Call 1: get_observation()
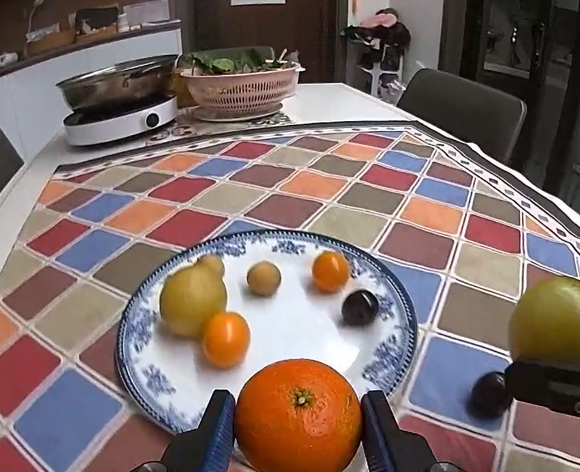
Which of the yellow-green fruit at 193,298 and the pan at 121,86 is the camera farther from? The pan is the farther one.
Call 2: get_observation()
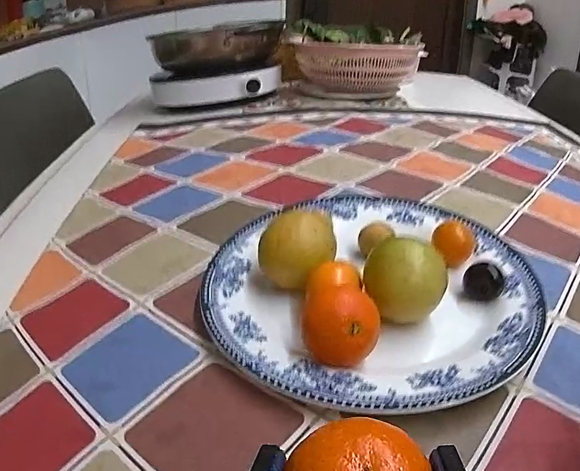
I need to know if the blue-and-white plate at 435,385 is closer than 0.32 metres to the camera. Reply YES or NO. YES
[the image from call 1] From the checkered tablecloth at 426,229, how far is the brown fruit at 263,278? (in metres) 0.203 metres or so.
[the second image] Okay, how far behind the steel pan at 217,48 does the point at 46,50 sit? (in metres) That's about 0.668 metres.
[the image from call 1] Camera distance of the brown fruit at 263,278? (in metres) It's about 0.294 metres away.
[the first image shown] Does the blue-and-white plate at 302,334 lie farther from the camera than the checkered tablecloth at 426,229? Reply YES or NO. NO
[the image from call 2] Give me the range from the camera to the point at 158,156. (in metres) Looks like 0.551 metres.
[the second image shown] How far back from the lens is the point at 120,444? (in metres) Roughly 0.189 metres.
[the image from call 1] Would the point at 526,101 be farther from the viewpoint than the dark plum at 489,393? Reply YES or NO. YES
